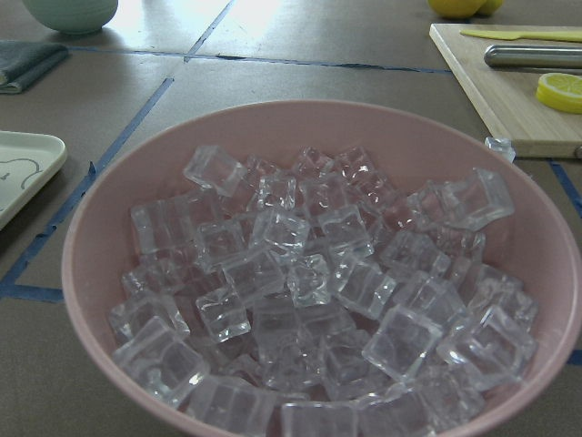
<question>How far does the surface at <302, 348> lie from the point of view of this shot?</question>
<answer>In camera coordinates, the surface at <302, 348> has a depth of 7.5 inches.</answer>
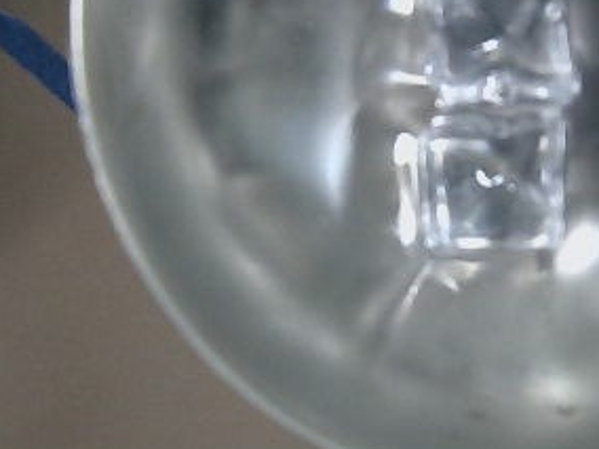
<question>How far does the surface at <477, 148> lie from the point of view of this shot?</question>
<answer>In camera coordinates, the surface at <477, 148> has a depth of 4.8 inches.</answer>
